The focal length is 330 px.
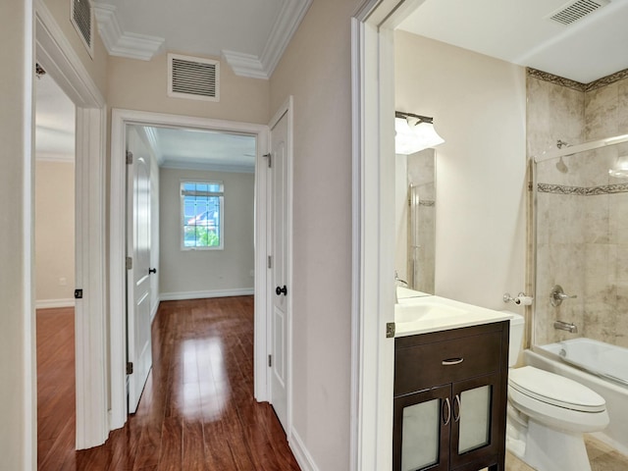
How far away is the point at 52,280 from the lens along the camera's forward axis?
5504 mm

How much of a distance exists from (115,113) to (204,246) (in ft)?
14.7

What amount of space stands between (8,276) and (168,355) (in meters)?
2.83

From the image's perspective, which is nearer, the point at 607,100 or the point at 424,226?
the point at 424,226

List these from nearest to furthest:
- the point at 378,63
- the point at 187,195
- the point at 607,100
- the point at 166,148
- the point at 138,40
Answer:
1. the point at 378,63
2. the point at 138,40
3. the point at 607,100
4. the point at 166,148
5. the point at 187,195

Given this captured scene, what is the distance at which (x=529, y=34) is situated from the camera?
2.12 m

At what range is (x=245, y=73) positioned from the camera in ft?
8.11

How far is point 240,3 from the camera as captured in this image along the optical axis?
1.85 metres

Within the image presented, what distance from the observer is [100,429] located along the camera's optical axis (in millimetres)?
2008

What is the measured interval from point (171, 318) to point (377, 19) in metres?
4.93

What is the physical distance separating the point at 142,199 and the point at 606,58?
12.4 ft

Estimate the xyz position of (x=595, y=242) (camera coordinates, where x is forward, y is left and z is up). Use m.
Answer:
(2.63, -2.27, -0.06)

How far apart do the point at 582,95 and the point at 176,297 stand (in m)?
6.43

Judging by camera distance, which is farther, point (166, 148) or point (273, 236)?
point (166, 148)

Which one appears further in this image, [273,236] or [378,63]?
[273,236]

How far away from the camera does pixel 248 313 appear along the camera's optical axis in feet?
17.4

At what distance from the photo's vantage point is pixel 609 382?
208cm

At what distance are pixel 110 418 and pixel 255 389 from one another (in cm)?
97

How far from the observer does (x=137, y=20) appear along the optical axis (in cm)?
200

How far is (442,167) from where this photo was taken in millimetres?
2238

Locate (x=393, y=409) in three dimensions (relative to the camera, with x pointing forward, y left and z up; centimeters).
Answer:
(136, -33, -72)

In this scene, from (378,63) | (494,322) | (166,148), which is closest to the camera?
(378,63)

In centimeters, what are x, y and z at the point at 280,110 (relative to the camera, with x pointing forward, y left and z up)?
(217, 22, 83)
